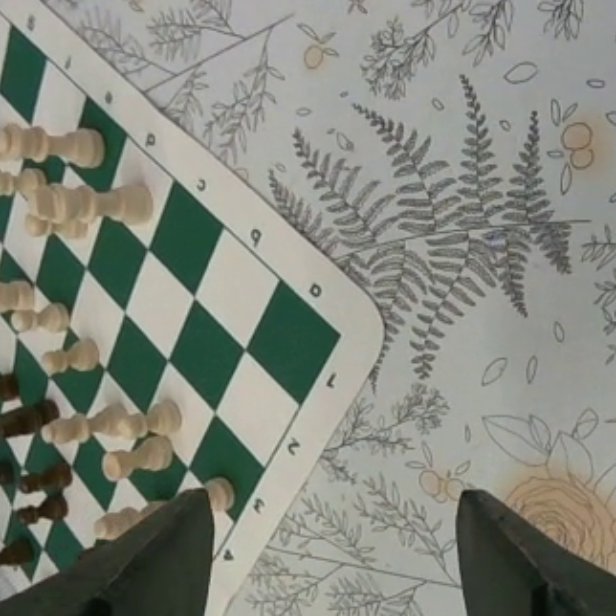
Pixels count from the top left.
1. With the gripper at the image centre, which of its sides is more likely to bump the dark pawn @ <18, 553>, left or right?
left
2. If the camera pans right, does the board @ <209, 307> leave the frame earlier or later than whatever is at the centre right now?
earlier
